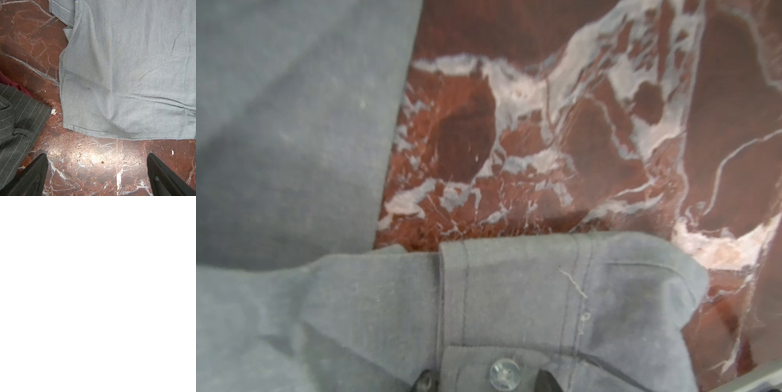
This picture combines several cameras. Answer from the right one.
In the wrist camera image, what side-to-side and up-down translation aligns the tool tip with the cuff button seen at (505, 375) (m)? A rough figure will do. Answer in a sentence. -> Aiming the tool tip at the cuff button seen at (505, 375) without moving forward requires 0.01 m to the right and 0.00 m up.
